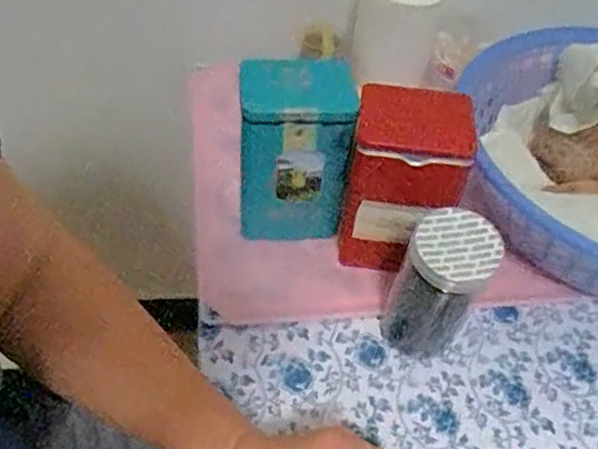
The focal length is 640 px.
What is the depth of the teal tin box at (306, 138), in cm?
51.3
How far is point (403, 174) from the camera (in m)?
0.463
